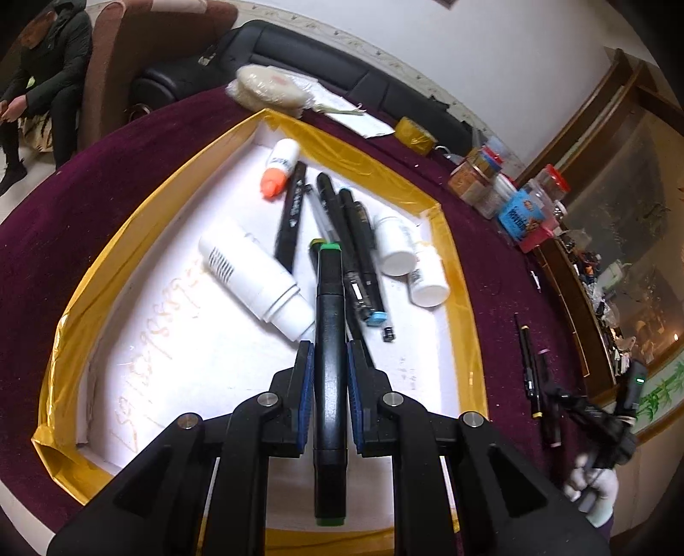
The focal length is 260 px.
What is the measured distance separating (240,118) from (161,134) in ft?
0.364

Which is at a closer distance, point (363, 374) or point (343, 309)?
point (363, 374)

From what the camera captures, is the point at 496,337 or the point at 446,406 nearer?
the point at 446,406

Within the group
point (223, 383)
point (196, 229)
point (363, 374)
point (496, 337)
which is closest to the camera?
point (363, 374)

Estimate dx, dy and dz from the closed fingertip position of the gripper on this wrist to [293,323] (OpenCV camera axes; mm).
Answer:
(-18, -13, 5)

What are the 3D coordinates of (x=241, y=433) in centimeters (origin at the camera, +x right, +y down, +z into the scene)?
(-2.4, 4.2, 6.0)

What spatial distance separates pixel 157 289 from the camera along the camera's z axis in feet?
0.407

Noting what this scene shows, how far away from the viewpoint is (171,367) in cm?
10.7

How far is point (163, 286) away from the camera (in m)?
0.127

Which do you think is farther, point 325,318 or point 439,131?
point 439,131

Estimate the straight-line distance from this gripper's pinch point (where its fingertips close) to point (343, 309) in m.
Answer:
0.022

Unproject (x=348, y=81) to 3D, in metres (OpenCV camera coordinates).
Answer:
(0.108, -1.095, 1.146)

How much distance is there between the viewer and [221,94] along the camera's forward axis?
0.955 ft

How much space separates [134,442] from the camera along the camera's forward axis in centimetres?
7.7

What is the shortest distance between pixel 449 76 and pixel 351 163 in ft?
5.463

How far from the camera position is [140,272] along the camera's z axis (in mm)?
120

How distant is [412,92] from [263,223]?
1577mm

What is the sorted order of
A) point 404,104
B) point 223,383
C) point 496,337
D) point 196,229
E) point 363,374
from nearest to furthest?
1. point 363,374
2. point 223,383
3. point 196,229
4. point 496,337
5. point 404,104

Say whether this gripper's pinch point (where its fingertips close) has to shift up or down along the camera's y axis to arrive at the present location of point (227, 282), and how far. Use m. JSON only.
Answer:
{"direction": "up", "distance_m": 0.034}

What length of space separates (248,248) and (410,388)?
0.142 meters

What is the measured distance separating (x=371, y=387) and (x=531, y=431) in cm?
31.1

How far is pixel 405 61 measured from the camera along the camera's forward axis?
1164 mm

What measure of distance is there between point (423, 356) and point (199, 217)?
0.196 metres

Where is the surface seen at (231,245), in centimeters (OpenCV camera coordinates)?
(-5.3, -1.9, 13.6)

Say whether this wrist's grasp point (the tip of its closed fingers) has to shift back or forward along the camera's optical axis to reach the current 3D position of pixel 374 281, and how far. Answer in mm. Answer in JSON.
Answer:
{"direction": "forward", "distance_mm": 64}

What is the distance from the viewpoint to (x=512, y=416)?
21.3 centimetres

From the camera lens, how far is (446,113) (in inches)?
50.83
